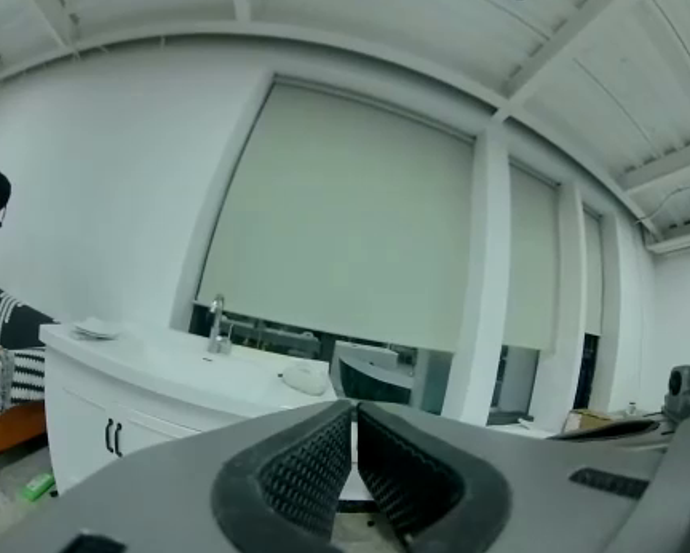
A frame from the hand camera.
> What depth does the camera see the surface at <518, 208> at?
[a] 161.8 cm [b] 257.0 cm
[a]
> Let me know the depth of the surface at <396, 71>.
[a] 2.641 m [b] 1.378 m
[b]
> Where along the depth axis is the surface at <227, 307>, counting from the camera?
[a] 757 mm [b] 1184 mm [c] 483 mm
[b]
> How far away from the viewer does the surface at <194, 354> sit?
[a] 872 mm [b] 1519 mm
[a]
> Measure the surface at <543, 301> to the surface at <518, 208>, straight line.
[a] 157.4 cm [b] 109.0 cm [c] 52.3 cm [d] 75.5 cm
[d]
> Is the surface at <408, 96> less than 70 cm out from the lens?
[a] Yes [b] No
[b]
